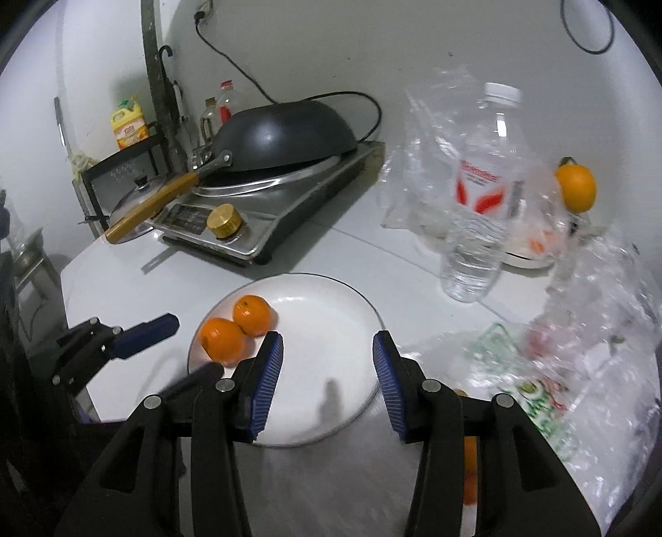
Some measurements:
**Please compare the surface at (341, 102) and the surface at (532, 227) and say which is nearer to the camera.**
The surface at (532, 227).

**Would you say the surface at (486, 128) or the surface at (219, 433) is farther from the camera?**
The surface at (486, 128).

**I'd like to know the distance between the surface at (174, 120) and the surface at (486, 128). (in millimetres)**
1069 millimeters.

